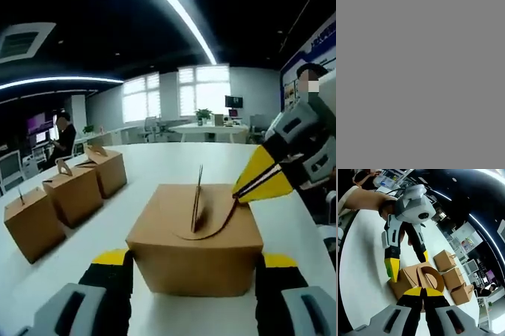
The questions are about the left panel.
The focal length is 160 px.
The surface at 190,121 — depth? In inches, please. Approximately 186.8 inches
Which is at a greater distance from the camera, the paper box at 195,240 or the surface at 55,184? The surface at 55,184
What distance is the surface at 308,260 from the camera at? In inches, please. Approximately 4.4 inches
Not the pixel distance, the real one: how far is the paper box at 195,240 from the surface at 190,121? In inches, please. Approximately 194.0 inches
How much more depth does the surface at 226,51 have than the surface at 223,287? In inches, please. Approximately 119.6 inches
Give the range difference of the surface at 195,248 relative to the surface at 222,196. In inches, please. Approximately -1.9 inches
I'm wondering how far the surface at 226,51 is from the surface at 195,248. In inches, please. Approximately 182.9 inches
